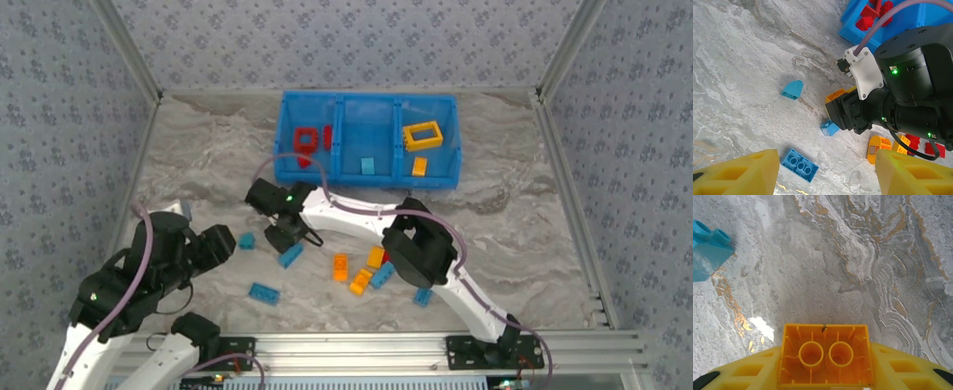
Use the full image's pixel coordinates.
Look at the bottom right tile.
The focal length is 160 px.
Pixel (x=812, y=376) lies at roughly 0.09 meters from the camera.
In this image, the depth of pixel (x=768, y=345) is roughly 0.11 meters.
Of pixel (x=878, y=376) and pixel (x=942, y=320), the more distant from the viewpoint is pixel (x=942, y=320).
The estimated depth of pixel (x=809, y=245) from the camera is 0.10 meters.
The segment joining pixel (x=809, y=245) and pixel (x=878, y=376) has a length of 0.08 meters.
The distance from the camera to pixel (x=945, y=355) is 0.11 meters.
